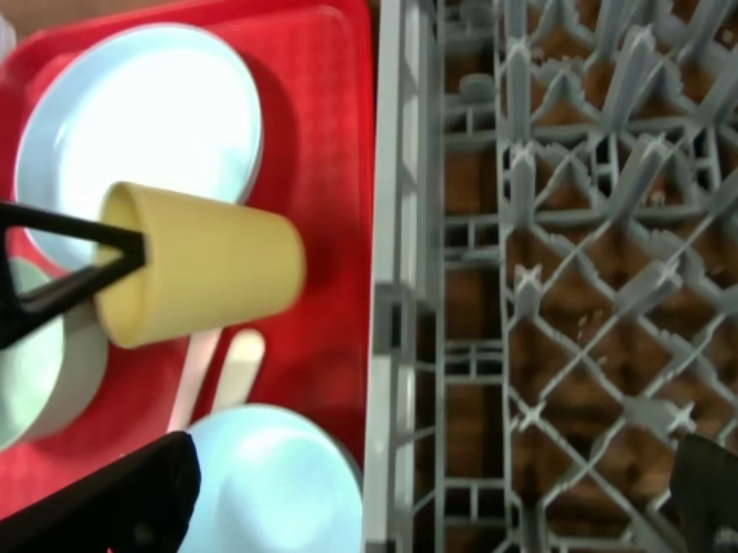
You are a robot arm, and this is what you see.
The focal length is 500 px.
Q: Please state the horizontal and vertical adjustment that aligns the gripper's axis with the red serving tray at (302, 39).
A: 3.8 inches left, 3.1 inches up
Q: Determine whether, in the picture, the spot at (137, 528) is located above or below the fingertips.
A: below
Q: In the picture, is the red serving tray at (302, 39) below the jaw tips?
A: no
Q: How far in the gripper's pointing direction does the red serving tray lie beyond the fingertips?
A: 12.3 inches
